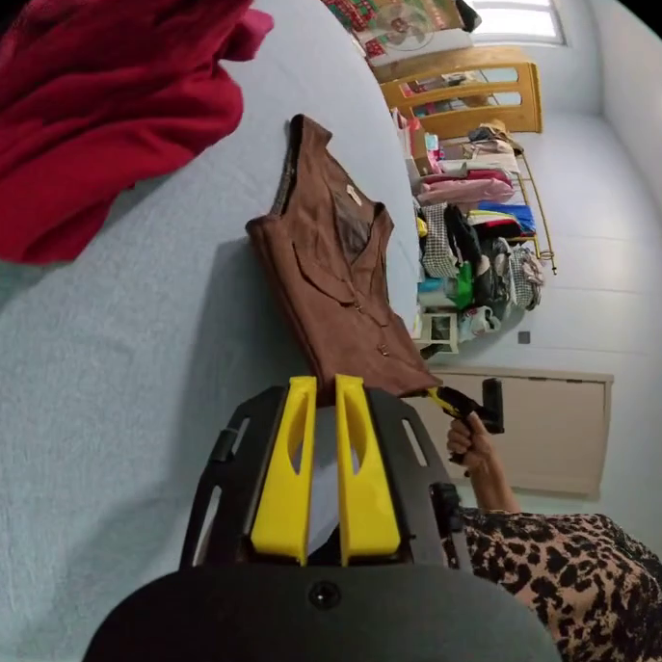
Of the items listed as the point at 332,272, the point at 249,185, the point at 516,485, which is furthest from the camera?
the point at 516,485

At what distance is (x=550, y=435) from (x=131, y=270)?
2.946 meters

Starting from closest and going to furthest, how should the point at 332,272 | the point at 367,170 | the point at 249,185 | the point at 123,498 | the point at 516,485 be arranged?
the point at 123,498 < the point at 249,185 < the point at 332,272 < the point at 367,170 < the point at 516,485

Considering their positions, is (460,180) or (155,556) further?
(460,180)

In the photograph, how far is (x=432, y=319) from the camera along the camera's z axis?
237.5cm

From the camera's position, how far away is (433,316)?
2.363m

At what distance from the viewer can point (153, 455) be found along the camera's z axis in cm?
16.7

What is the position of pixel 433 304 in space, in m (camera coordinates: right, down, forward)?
(0.888, -0.247, 2.309)

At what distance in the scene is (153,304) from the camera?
0.182 metres

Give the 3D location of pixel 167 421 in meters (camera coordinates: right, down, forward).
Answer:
(-0.129, 0.066, 0.182)

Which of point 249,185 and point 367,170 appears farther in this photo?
point 367,170

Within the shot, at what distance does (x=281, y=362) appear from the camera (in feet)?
0.991

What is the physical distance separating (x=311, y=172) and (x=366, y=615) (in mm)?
432

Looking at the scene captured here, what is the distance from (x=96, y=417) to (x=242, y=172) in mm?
266

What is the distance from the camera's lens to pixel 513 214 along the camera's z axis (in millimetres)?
2057

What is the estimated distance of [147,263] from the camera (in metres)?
0.179

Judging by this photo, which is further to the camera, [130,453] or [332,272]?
[332,272]

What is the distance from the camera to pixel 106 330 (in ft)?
0.490

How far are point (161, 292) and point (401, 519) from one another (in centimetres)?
21.4

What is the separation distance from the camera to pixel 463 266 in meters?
2.015

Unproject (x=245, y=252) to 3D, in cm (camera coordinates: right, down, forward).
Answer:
(-8.5, -8.1, 26.5)

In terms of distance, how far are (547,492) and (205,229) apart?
309.3cm

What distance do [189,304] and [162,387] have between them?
0.235 ft
